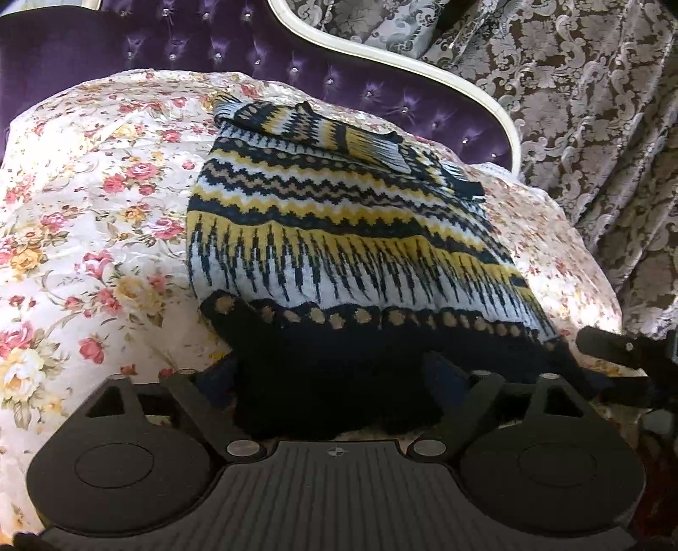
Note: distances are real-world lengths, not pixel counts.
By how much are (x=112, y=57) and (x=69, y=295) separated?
644mm

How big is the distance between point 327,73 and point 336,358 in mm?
729

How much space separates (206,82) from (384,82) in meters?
0.420

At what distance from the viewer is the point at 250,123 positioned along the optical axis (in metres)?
0.333

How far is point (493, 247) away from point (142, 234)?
1.203ft

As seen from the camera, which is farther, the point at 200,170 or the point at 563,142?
the point at 563,142

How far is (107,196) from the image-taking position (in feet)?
0.654

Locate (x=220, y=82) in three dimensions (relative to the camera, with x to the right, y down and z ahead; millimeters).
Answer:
(-228, -399, 508)

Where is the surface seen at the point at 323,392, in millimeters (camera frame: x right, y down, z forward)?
(-5, 54, 149)

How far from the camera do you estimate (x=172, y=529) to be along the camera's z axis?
0.036m

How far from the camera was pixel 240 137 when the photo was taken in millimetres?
319

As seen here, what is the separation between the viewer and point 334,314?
189 mm

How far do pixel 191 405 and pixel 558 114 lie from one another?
1.032 meters

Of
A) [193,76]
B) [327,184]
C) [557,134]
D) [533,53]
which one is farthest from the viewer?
[557,134]

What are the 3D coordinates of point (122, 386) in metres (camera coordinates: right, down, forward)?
(-0.070, 0.034, 0.082)

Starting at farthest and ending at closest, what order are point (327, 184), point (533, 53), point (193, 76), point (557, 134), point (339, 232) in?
1. point (557, 134)
2. point (533, 53)
3. point (193, 76)
4. point (327, 184)
5. point (339, 232)

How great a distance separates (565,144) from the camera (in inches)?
27.97

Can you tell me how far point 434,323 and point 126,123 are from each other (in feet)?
1.196

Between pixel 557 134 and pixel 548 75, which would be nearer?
pixel 548 75

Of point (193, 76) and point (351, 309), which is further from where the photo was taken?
point (193, 76)

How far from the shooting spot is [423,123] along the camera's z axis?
710 millimetres

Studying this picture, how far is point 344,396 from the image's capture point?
0.152 meters

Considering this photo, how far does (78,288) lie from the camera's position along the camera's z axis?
130mm
